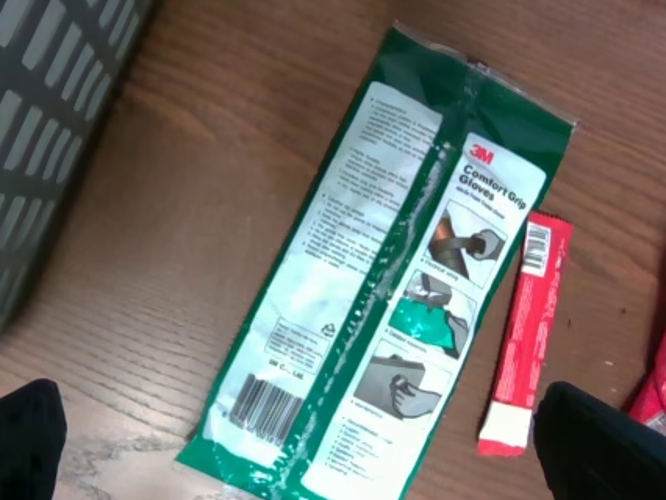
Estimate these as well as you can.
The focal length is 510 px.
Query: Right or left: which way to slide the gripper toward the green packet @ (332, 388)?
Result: Right for the green packet.
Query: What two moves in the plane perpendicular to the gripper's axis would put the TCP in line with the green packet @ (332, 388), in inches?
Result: You'd move 0.9in to the right and 5.8in down.
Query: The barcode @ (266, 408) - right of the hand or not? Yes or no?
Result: no
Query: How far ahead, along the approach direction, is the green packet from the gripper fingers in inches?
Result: 6.4in or so.
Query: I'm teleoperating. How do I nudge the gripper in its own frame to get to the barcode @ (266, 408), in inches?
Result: Move the gripper 0.7in to the left, 6.1in down and 6.0in forward.
